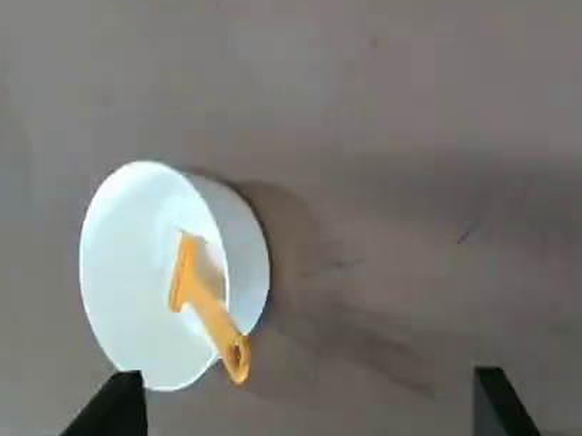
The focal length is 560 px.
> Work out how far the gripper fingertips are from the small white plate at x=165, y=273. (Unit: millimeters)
Approx. 201 millimeters.
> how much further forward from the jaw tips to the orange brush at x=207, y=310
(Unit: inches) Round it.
Approx. 5 inches.
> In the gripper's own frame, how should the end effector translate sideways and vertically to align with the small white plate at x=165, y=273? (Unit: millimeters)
Left 99 millimeters / down 23 millimeters.
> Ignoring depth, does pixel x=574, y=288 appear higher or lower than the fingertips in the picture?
Higher.
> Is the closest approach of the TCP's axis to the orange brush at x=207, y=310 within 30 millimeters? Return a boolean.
False
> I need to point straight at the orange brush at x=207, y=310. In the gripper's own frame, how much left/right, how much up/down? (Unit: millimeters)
Left 60 millimeters / down 25 millimeters.
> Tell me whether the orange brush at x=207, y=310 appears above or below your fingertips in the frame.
Above.
